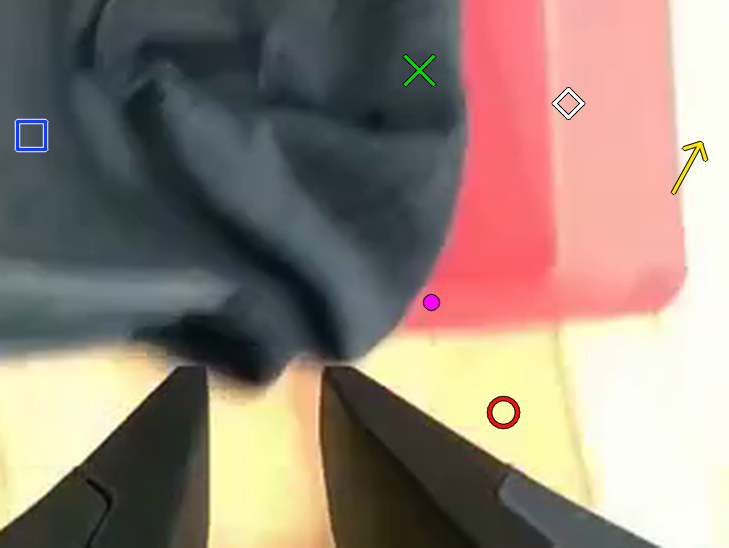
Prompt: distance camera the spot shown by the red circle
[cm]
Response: About 34.8 cm from the camera.

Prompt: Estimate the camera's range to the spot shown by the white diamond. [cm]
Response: Somewhere near 35.6 cm.

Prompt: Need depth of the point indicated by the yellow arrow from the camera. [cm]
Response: Its depth is about 36.9 cm.

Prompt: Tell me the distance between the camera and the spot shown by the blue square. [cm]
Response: Its depth is about 30.0 cm.

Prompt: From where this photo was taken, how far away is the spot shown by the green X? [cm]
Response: Approximately 32.1 cm.

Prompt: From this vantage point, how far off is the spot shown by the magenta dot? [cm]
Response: 34.2 cm from the camera.

